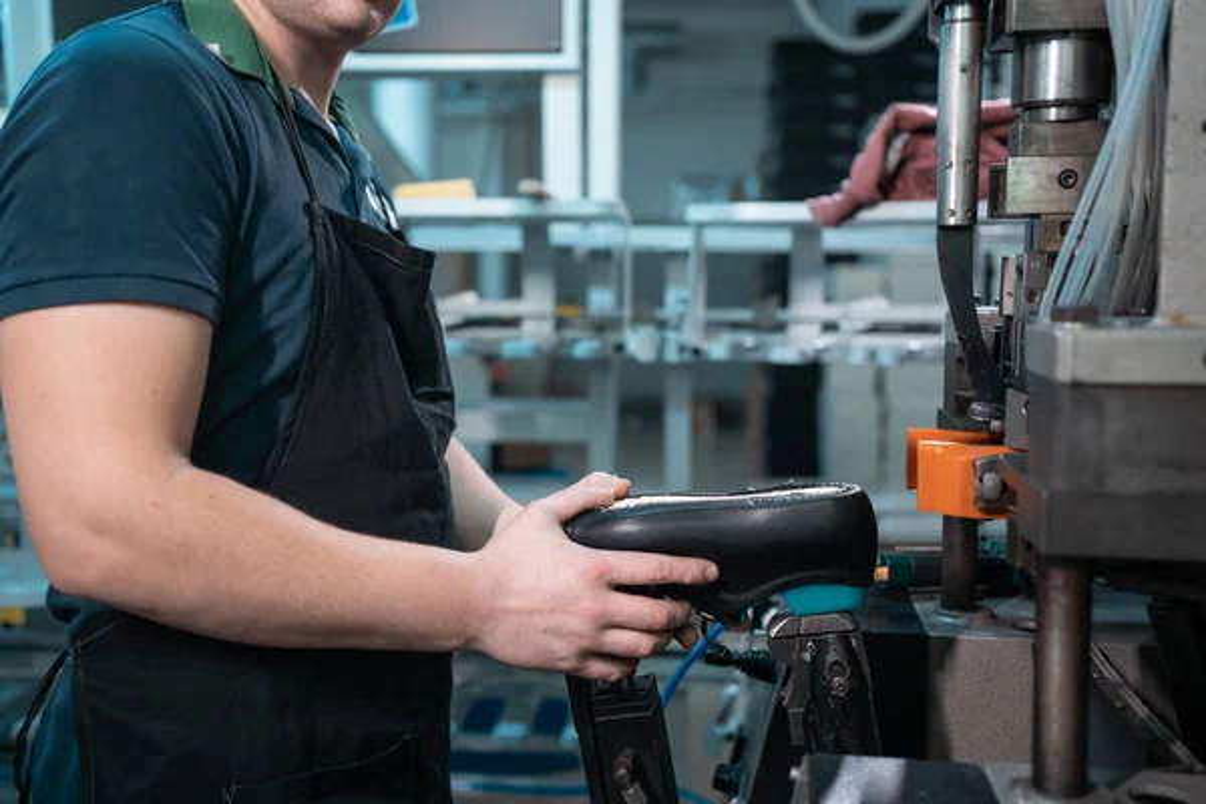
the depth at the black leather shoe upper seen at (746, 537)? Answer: 125.7 cm
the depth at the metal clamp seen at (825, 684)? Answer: 125.4 cm
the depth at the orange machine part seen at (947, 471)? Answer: 126.4 cm
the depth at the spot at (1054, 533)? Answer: 103.4 cm
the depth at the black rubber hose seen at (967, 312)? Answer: 142.7 cm
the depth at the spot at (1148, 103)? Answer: 110.1 cm
